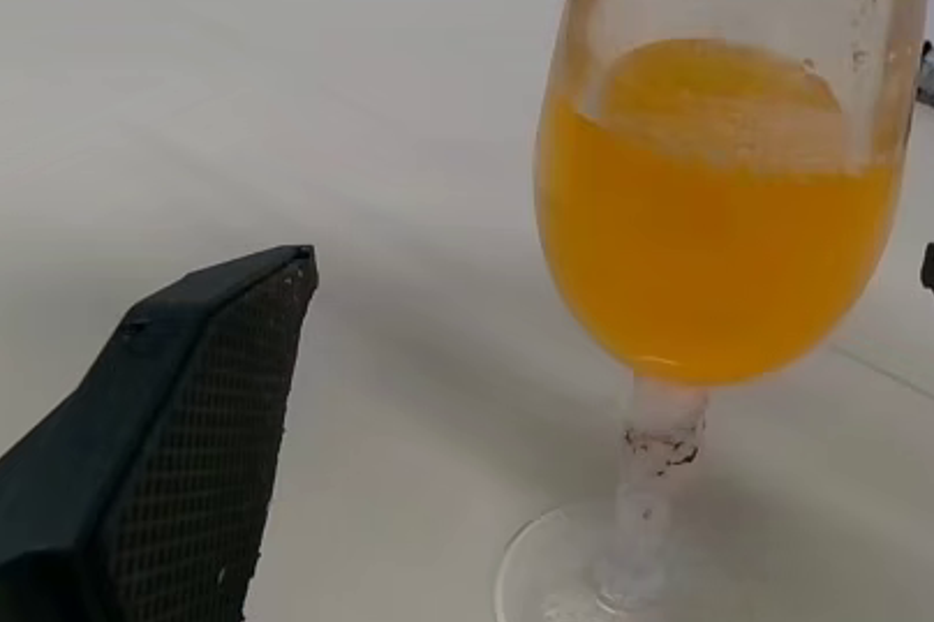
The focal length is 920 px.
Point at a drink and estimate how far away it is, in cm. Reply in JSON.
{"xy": [713, 232], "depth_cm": 15.4}
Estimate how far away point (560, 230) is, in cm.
17.4
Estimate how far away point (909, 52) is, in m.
0.154
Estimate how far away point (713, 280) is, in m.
0.158
